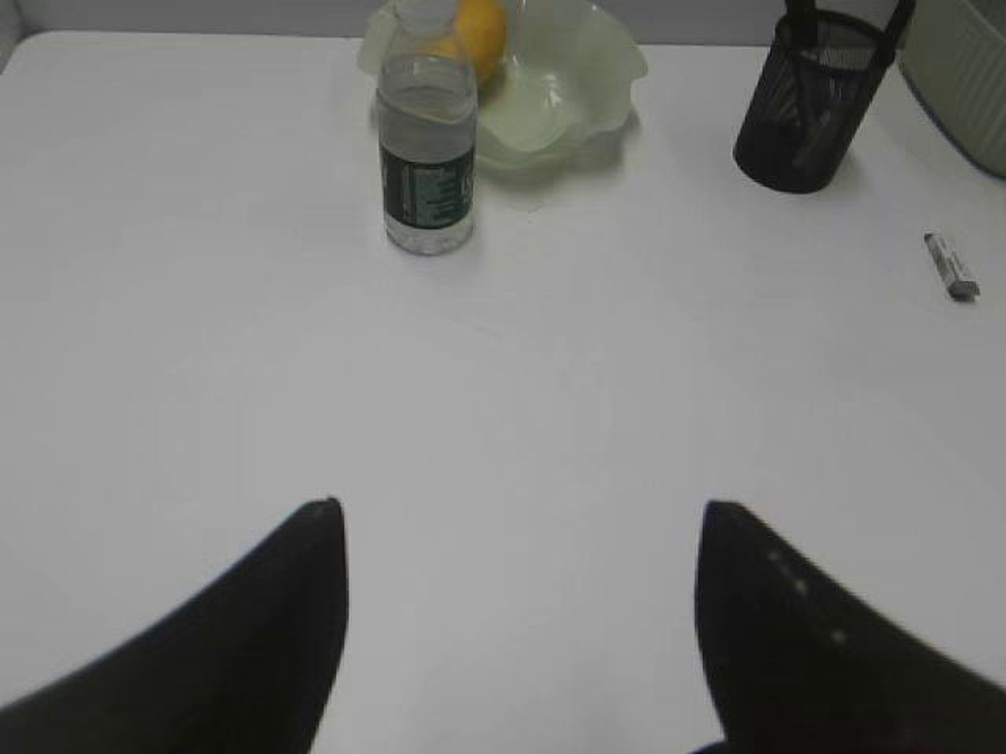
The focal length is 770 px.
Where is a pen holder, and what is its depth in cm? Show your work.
Location: (808, 124)
Edge pixels: (766, 63), (868, 104)
Size in pixels = √((868 - 766)² + (104 - 63)²) = 110 px
True size ≈ 7.3 cm
Depth = focal length · true size / size in pixels = 770 · 7.3 / 110 = 51.1 cm
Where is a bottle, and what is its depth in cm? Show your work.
Location: (428, 93)
Edge pixels: (379, 127), (475, 127)
Size in pixels = 475 - 379 = 96 px
True size ≈ 5.5 cm
Depth = focal length · true size / size in pixels = 770 · 5.5 / 96 = 44.1 cm
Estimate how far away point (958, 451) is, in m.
0.445
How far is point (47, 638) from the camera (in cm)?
34.3
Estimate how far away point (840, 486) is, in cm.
42.4
